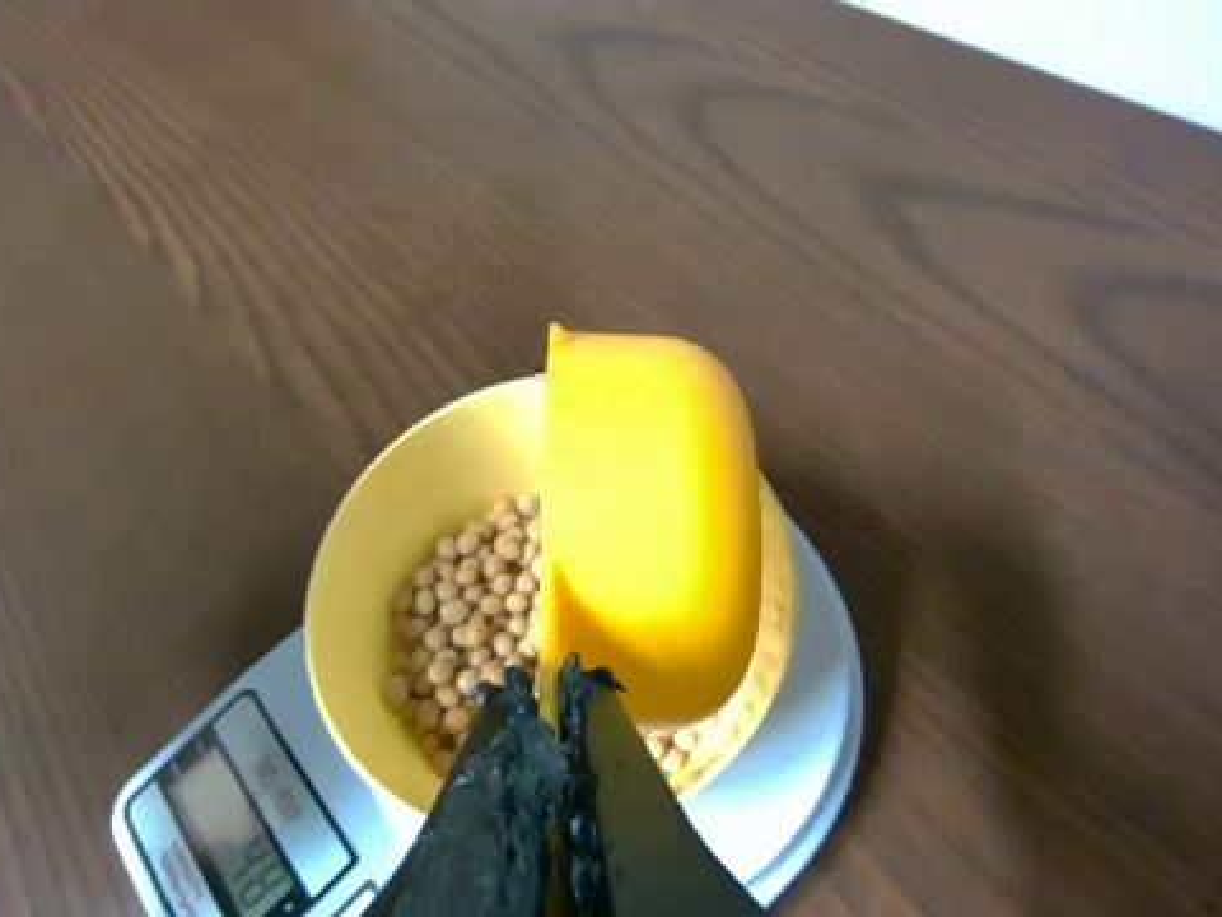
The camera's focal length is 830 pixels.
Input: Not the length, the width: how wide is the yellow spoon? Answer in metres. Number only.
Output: 0.031
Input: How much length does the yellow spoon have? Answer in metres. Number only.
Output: 0.055
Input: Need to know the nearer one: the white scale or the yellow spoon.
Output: yellow spoon
